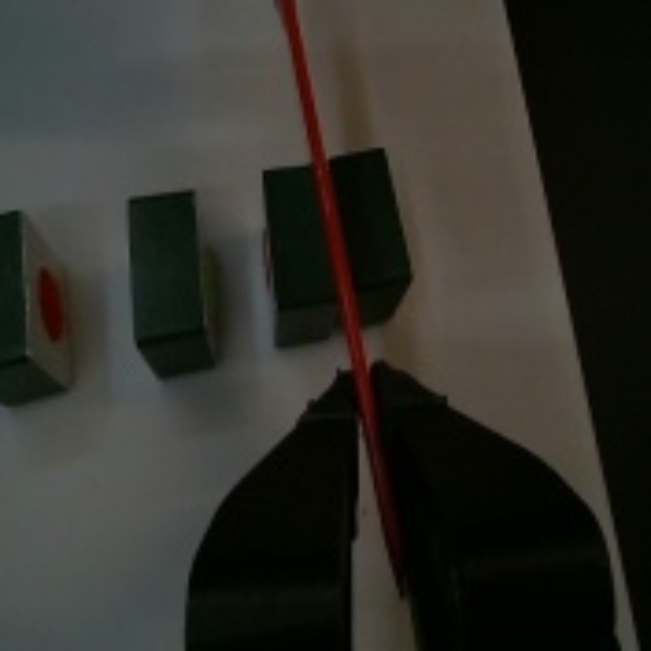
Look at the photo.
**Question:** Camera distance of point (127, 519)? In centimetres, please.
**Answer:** 18.9 centimetres

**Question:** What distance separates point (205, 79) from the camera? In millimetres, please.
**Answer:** 224 millimetres

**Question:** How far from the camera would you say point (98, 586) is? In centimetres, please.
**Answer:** 18.5 centimetres

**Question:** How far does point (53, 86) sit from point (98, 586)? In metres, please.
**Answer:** 0.138 metres

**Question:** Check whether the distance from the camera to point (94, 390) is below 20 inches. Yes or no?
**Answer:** yes

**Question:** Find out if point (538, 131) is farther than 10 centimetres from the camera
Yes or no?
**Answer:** yes

